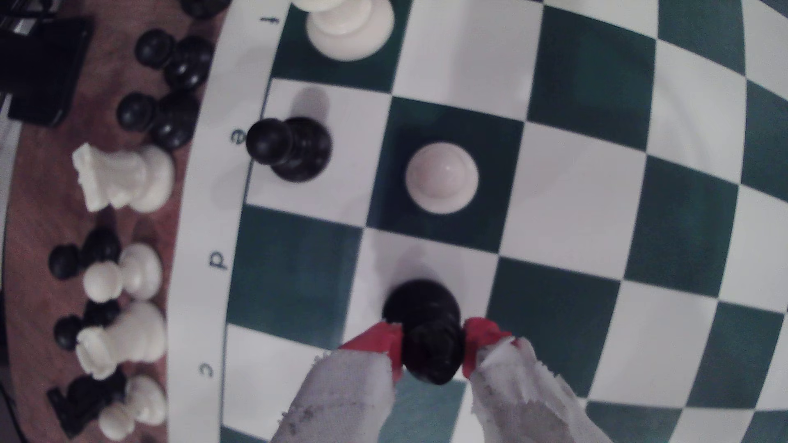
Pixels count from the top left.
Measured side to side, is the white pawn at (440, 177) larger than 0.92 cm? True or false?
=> True.
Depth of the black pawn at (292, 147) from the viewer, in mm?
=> Approximately 115 mm.
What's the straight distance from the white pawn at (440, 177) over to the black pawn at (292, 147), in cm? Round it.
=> Approximately 4 cm.
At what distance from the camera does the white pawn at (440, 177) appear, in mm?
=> Approximately 128 mm.
